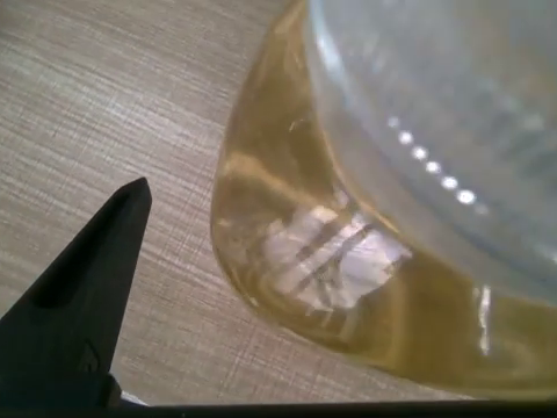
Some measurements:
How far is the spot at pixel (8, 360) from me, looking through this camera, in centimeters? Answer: 6.6 cm
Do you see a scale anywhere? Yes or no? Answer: no
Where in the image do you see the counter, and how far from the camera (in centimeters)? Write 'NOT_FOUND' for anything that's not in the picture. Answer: (48, 128), 19.9 cm
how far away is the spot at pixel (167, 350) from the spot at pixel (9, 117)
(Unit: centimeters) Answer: 15.1 cm
